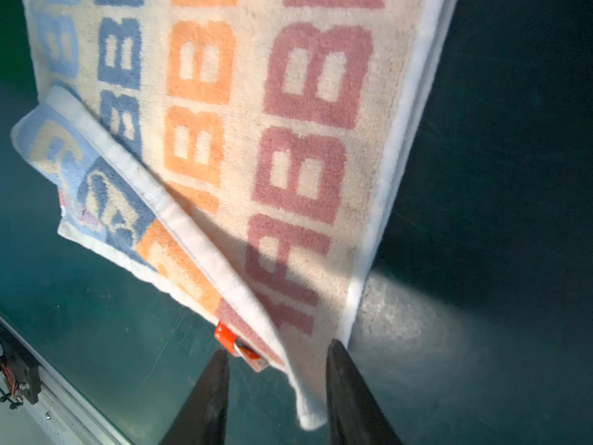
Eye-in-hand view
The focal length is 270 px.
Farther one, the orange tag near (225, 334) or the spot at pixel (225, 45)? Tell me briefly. I'd go with the orange tag near (225, 334).
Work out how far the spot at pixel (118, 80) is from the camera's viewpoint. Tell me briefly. It's 13.8 centimeters away.
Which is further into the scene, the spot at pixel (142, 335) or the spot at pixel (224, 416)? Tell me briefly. My answer is the spot at pixel (142, 335).
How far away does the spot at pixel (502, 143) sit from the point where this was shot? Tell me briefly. Maybe 10.0 centimeters.
